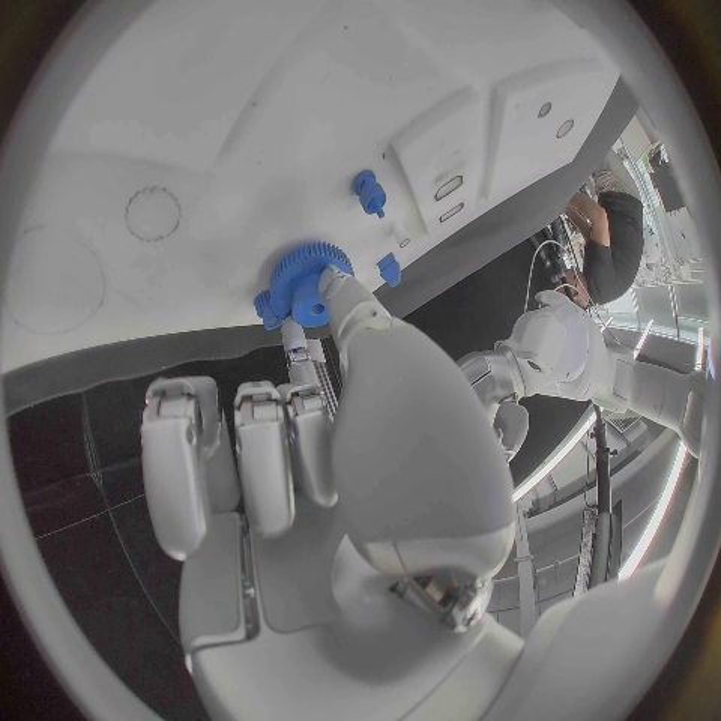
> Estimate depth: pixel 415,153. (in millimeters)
Approx. 84 mm.
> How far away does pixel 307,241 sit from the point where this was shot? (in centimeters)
Approx. 12.1 cm.
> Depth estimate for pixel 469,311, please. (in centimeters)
Approx. 82.2 cm.
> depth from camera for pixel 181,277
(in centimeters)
Approx. 8.2 cm.
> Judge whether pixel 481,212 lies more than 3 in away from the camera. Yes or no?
Yes.
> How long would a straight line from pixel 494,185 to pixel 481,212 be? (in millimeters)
Approx. 60 mm.
